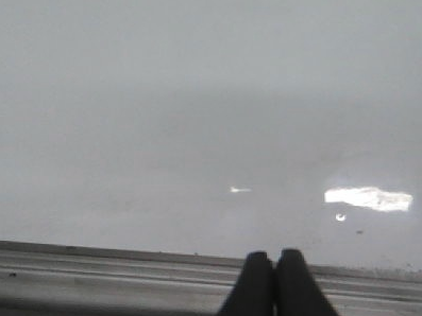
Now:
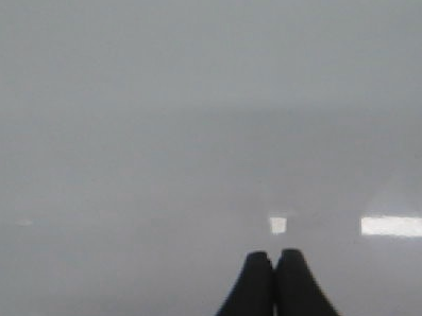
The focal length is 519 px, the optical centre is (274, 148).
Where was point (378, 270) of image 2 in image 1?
[343, 84]
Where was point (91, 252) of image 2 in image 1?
[34, 48]
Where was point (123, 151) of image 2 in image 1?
out of view
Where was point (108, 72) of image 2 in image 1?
out of view
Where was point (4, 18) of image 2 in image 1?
out of view
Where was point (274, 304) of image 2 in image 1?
on the gripper
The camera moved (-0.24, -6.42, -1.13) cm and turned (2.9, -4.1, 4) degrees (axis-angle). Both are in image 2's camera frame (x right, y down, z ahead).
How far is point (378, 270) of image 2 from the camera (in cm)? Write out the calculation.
Same point in image 1: (343, 84)
Lens distortion: small
Corrected for the turn = (343, 84) rotated by (-2.9, 4.1, -4) degrees = (377, 104)
Parallax in y = 104 - 270 = -166 px
Pixels from centre = 104 - 148 = -44 px
Depth = (focal length * move down - pixels from centre * move ahead) / parallax = (519 * (-6.42) - (-44) * (-1.13)) / (-166) = (-3331.98 - 49.72) / (-166) = -3381.7 / (-166) = 20.4 cm
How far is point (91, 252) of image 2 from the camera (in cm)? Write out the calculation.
Same point in image 1: (34, 48)
Lens distortion: small
Corrected for the turn = (34, 48) rotated by (-2.9, 4.1, -4) degrees = (74, 93)
Parallax in y = 93 - 252 = -159 px
Pixels from centre = 93 - 148 = -55 px
Depth = (focal length * move down - pixels from centre * move ahead) / parallax = (519 * (-6.42) - (-55) * (-1.13)) / (-159) = (-3331.98 - 62.15) / (-159) = -3394.13 / (-159) = 21.3 cm
